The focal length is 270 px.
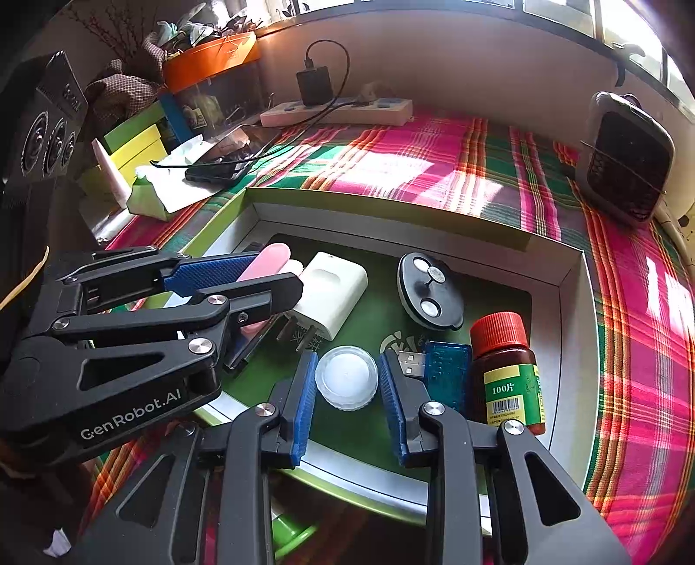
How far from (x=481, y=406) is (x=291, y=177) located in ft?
0.835

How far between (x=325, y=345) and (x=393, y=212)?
88 millimetres

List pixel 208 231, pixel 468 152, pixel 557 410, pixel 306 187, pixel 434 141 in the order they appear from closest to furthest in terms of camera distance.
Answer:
pixel 557 410 < pixel 208 231 < pixel 306 187 < pixel 468 152 < pixel 434 141

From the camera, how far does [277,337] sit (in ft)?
0.480

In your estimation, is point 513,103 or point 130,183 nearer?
point 513,103

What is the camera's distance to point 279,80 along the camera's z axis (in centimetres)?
45.4

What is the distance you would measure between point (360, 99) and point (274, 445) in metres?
0.439

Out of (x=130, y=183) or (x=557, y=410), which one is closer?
(x=557, y=410)

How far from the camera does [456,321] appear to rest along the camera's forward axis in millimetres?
126

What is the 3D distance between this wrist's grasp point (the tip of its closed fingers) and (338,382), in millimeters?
18

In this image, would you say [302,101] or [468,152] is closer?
[468,152]

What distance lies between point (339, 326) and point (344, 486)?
81mm

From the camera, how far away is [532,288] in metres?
0.140

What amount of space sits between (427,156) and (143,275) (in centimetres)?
27.8

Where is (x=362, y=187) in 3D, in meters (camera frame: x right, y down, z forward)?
(0.015, -0.092, 0.222)

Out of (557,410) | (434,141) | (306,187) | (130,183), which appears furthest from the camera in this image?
(130,183)

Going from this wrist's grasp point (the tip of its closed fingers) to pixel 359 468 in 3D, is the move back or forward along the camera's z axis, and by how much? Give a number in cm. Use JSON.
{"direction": "back", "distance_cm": 2.8}

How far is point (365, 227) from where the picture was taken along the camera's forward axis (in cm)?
17.4

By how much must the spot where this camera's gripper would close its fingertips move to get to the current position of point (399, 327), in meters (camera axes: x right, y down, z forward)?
(0.028, -0.017, 0.012)

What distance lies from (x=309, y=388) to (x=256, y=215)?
164 mm

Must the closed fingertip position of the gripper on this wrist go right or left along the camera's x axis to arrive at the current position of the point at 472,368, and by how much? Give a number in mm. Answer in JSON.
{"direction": "right", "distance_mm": 53}

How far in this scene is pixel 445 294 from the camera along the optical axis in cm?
13.2

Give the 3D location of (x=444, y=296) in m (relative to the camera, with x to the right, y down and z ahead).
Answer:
(0.051, 0.003, 0.131)

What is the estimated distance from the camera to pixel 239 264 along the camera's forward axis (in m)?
0.135

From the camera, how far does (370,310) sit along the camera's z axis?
0.492 ft

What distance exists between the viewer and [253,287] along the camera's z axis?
0.354 ft

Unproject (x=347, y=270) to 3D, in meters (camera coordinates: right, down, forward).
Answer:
(0.001, -0.011, 0.142)
